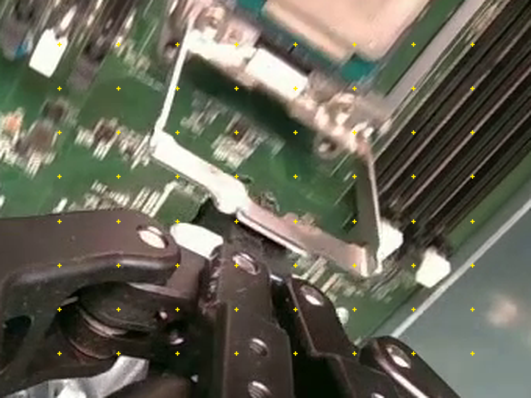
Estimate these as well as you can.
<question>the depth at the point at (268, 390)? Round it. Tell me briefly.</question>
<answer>That's 8 cm.</answer>
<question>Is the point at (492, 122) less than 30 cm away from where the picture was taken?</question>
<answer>yes</answer>
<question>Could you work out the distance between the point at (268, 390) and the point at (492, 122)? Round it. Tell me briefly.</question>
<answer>They're about 14 cm apart.</answer>
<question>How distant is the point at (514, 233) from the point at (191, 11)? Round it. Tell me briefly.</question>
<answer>That's roughly 12 cm.</answer>
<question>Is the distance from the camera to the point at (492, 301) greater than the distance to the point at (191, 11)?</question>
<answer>yes</answer>
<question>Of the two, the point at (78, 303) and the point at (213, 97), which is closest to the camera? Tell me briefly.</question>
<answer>Going with the point at (78, 303).</answer>
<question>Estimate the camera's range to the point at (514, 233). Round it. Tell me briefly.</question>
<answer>21 cm.</answer>
